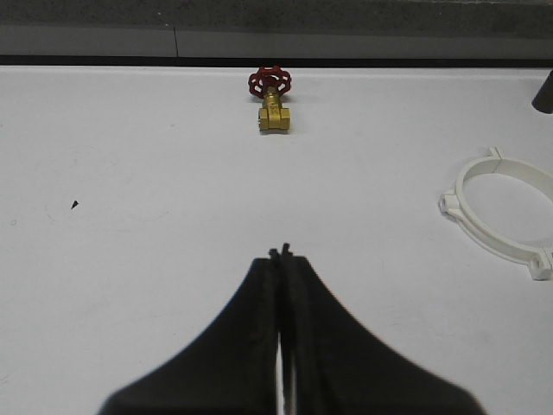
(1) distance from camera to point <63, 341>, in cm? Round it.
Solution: 32cm
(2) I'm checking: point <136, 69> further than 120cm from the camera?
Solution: No
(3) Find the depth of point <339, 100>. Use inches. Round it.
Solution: 21in
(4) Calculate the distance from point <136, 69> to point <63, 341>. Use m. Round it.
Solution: 0.36m
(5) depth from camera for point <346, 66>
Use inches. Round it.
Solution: 23in
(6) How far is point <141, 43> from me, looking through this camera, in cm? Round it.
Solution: 54cm
